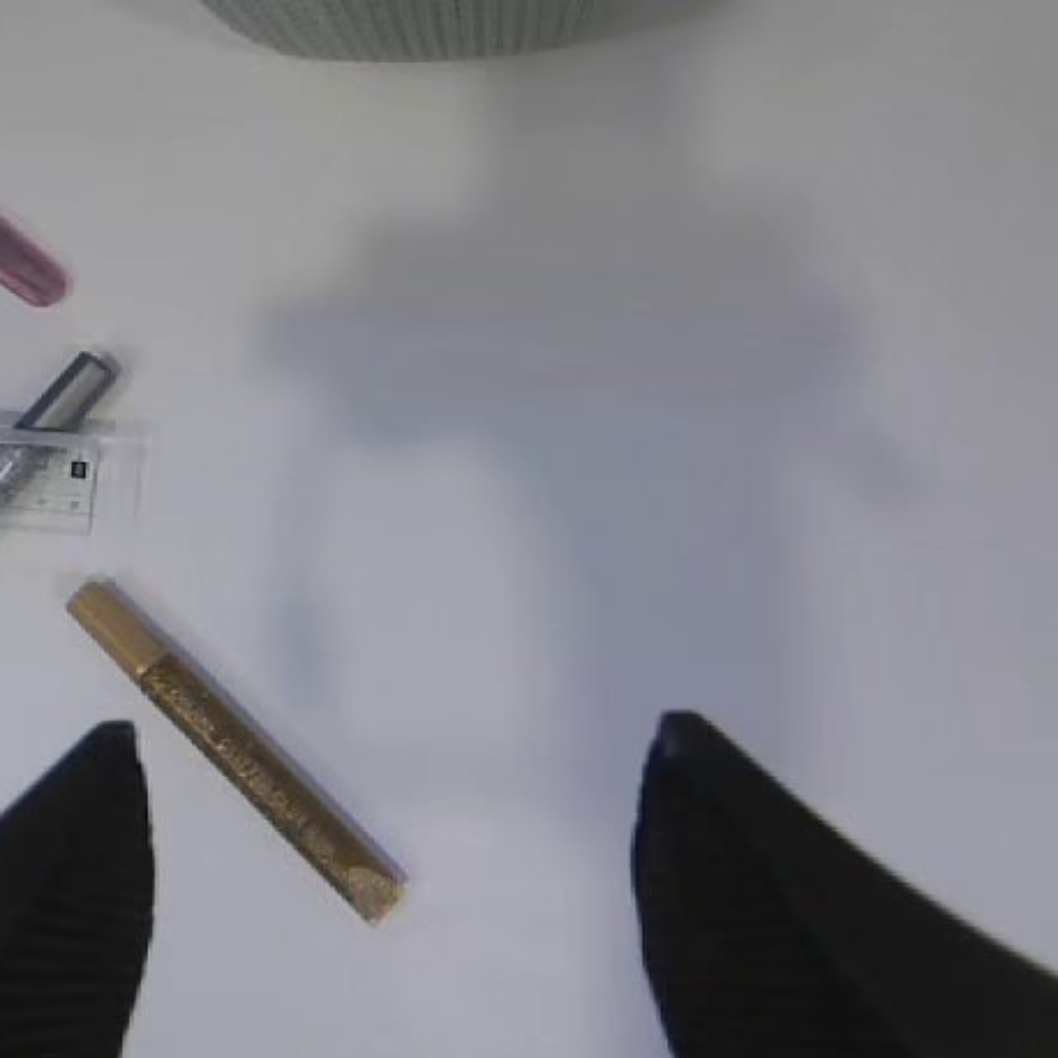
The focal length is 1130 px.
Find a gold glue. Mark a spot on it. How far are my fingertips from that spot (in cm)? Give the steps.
Where the fingertips would meet: at (386, 748), depth ≈ 12.1 cm
Gold glue: at (229, 754), depth ≈ 33.0 cm
Forward = object depth − fingertip depth = 33.0 − 12.1 = 20.9 cm
Right of the fingertips ≈ -4.8 cm
Down from the fingertips ≈ 4.5 cm
Total distance = √(forward² + right² + down²) = √(20.9² + (-4.8)² + 4.5²) = 21.9 cm
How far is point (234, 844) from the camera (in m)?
0.340
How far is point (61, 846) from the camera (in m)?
0.091
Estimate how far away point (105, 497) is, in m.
0.350
